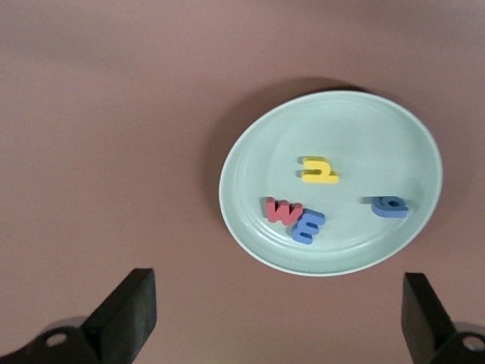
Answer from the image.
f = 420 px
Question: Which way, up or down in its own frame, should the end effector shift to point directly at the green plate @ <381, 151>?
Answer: up

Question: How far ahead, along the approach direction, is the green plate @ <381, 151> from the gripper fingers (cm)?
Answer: 22.6

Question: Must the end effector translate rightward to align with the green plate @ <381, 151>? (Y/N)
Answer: Y

